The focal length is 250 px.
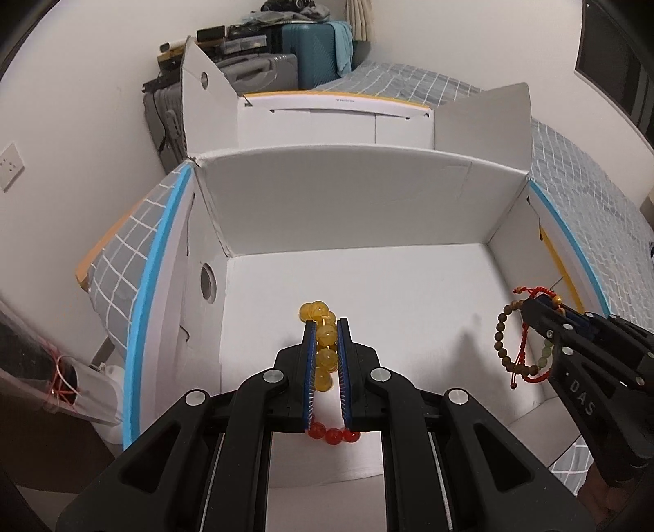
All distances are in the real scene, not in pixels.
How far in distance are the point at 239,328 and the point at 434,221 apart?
22.1 centimetres

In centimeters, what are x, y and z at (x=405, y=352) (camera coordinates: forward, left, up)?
(20.8, -7.1, -7.4)

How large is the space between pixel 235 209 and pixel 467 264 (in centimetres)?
25.9

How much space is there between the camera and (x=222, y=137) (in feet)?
0.814

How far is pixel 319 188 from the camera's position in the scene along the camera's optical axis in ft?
0.655

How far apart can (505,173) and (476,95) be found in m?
0.167

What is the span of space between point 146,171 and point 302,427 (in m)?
0.861

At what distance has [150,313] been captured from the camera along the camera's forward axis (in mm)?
98

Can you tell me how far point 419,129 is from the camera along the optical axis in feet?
1.242

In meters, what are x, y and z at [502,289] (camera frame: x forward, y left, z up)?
(0.249, -0.215, -0.025)

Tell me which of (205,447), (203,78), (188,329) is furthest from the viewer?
(203,78)

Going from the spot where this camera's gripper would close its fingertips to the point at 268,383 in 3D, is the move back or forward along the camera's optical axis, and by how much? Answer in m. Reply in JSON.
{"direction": "back", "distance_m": 0.058}

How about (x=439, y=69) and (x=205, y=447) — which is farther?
(x=439, y=69)

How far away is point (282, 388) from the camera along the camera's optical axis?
0.073 meters

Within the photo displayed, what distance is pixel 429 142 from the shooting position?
38.9 centimetres

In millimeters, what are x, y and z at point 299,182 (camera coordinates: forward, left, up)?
(192, 20, 69)

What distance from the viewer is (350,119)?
0.361 metres

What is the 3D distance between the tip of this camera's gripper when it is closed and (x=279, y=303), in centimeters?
10.7

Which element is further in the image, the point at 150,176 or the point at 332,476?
the point at 150,176

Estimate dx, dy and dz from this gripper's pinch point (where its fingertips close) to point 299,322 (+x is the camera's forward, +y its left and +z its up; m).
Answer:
(0.089, 0.023, -0.013)

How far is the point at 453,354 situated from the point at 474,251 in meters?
0.143

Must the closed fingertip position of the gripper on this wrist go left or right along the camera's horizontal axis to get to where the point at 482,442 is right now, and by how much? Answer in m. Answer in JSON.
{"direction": "right", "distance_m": 0.044}

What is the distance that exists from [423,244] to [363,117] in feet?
0.805

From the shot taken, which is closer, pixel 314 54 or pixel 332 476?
pixel 332 476

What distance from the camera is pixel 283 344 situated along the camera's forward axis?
207 mm

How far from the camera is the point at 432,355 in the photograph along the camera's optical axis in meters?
0.206

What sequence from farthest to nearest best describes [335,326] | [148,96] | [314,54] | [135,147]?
[314,54], [135,147], [148,96], [335,326]
